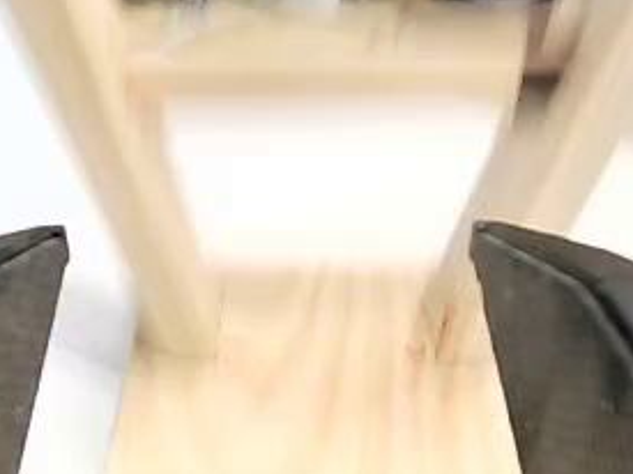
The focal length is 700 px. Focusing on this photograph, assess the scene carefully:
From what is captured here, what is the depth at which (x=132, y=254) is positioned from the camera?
8.37 inches

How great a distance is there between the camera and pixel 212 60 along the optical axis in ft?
0.60

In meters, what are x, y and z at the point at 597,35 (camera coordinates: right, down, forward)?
(0.072, -0.052, 0.183)

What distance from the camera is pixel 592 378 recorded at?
72mm

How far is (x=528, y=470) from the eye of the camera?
89 mm

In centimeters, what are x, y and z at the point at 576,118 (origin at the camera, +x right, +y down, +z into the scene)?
(6.9, -3.2, 19.1)

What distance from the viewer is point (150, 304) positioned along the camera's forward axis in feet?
0.76

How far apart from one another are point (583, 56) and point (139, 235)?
5.26 inches

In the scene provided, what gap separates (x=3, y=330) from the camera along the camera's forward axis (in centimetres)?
8.2

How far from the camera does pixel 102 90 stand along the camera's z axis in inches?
6.77

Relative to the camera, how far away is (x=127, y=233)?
0.21 metres

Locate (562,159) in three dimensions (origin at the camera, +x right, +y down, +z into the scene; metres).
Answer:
(0.068, -0.022, 0.198)

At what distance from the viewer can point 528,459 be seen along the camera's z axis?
0.09 metres
